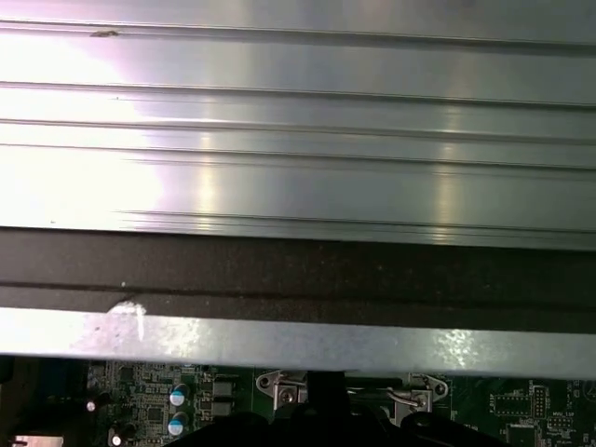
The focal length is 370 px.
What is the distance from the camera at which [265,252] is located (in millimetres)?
52

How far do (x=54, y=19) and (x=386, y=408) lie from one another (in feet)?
0.979

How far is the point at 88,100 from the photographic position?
8.88 inches

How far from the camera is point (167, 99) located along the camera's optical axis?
0.227 metres

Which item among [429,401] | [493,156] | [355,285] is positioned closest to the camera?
[355,285]

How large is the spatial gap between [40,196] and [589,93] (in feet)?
1.107

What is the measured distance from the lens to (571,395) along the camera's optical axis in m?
0.198

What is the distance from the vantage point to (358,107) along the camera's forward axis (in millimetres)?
226

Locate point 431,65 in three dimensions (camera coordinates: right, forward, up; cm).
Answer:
(8.2, 22.3, 10.0)

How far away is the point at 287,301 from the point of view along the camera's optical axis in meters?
0.053

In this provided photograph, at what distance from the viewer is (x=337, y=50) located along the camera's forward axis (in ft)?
0.737

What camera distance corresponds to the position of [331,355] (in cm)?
5.3

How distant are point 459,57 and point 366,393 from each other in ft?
0.666

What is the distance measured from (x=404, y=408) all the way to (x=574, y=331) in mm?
160

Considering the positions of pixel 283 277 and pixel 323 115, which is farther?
pixel 323 115

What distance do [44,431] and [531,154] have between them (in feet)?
0.971

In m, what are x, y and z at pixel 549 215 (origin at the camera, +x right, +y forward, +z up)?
(0.148, 0.213, 0.008)

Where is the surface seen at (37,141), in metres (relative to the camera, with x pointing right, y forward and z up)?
(-0.159, 0.224, 0.054)

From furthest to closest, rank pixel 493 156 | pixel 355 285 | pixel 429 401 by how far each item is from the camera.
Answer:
1. pixel 493 156
2. pixel 429 401
3. pixel 355 285

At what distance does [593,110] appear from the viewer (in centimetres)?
21.7

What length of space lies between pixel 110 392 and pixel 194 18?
223 mm

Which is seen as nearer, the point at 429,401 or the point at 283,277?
the point at 283,277
